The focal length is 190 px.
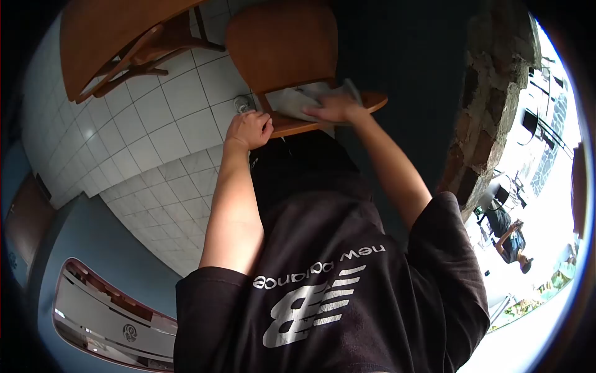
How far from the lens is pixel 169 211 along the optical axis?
6.161ft

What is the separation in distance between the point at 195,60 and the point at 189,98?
10.06 inches

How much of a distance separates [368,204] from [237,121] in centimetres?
39.7

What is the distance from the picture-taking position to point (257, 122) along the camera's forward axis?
42.4 centimetres

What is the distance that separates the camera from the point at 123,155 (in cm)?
114.9

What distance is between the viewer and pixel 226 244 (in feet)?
0.73

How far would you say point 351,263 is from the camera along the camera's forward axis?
0.21 m

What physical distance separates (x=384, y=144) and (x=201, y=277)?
1.244ft

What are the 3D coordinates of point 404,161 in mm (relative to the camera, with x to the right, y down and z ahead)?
(212, -52, 319)

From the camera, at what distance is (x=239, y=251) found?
224mm

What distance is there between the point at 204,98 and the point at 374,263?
1.24 metres

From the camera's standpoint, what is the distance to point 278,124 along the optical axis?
49.1 centimetres

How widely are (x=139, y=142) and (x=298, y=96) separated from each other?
1.37m

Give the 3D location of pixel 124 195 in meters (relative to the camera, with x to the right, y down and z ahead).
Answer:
(-2.013, 0.078, 1.611)

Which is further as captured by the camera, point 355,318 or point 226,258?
point 226,258

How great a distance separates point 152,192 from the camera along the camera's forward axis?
65.57 inches

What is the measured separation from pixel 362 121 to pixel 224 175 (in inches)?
11.74

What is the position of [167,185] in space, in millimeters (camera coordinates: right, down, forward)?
(-1278, -39, 1646)

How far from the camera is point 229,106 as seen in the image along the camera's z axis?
1.09 metres
